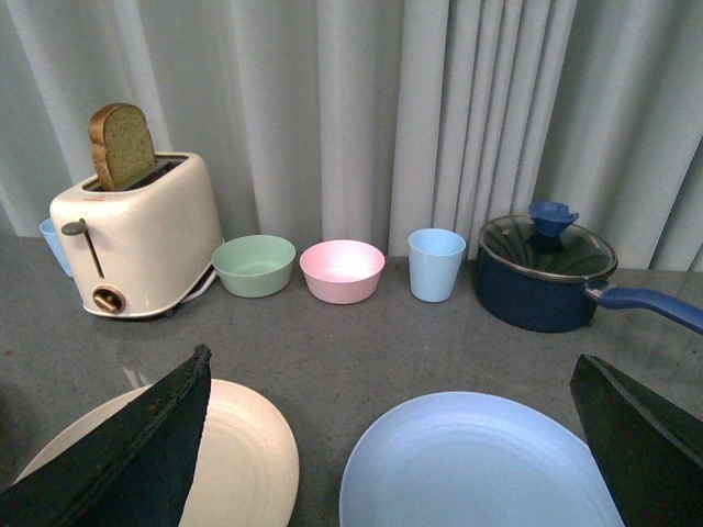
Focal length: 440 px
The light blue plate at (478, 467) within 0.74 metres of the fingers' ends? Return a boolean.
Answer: true
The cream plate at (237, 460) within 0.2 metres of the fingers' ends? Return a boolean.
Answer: false
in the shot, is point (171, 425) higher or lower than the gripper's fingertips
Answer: lower
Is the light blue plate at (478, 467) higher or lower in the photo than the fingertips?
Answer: lower
